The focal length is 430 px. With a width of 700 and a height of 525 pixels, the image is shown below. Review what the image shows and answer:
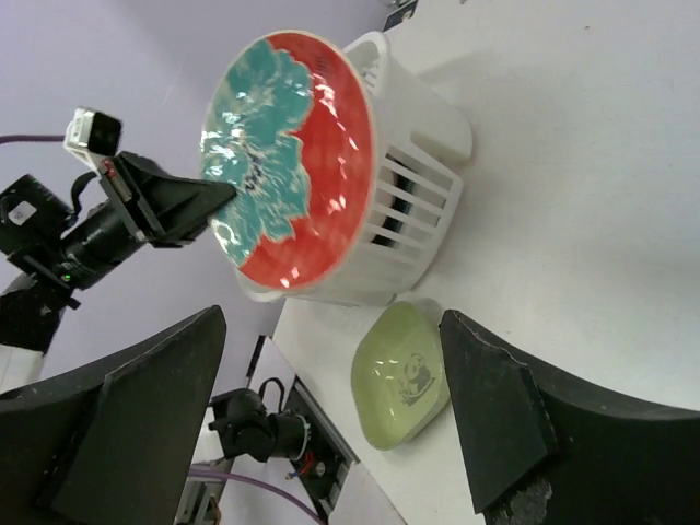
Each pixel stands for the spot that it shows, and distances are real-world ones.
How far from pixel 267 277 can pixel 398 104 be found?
213 mm

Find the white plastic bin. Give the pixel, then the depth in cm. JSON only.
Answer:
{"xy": [421, 131], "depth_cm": 44.7}

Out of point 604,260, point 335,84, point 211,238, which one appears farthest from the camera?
point 211,238

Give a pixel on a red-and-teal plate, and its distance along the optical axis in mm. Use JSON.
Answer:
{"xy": [290, 164], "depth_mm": 366}

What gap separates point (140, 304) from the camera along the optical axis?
81.2cm

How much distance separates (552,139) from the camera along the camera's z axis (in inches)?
16.39

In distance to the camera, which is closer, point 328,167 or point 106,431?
point 106,431

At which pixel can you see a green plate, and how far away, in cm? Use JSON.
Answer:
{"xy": [404, 375], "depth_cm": 50.4}

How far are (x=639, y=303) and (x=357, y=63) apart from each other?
0.40 m

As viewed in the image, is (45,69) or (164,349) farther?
(45,69)

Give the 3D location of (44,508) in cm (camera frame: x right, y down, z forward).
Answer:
(-4.7, 3.7, 6.6)

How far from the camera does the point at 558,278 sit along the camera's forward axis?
37.0cm

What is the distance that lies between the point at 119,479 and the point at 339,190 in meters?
0.26

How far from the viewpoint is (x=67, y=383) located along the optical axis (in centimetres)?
7.9

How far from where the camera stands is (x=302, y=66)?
0.33 metres

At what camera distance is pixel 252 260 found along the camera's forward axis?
0.40 m

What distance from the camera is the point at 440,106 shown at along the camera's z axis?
1.549 ft

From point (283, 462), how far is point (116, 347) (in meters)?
0.39

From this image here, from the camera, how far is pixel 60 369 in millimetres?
779

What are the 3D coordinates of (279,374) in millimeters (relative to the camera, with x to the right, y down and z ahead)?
(-135, 201, 815)
